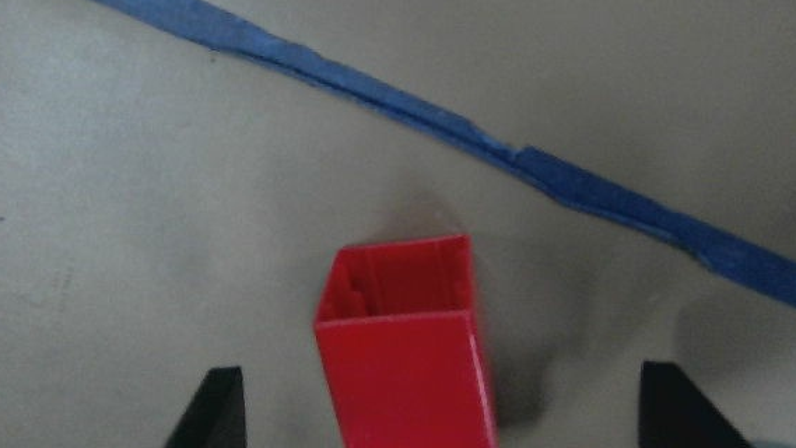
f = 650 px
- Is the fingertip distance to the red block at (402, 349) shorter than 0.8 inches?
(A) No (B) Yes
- A
